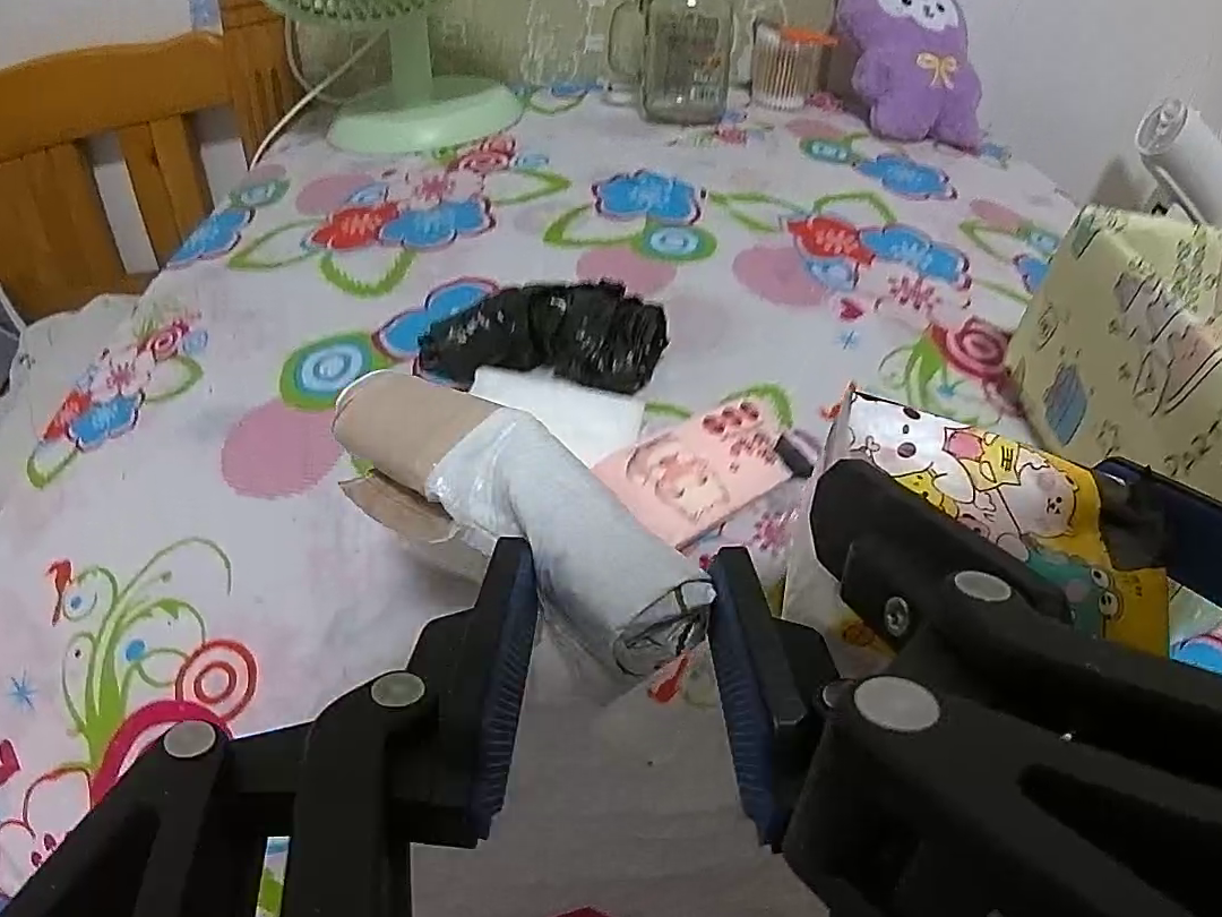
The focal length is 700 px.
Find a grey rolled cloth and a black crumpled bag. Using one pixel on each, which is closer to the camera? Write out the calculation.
Grey rolled cloth: pixel (599, 554), depth ≈ 11.3 cm
Black crumpled bag: pixel (548, 333), depth ≈ 28.0 cm
Depths: 11.3 < 28.0
Answer: grey rolled cloth
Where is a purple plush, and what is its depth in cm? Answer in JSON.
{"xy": [915, 44], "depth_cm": 54.0}
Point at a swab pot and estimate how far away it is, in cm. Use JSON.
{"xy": [785, 67], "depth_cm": 59.2}
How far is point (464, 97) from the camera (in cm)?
56.0
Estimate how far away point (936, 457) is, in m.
0.12
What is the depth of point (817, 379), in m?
0.30
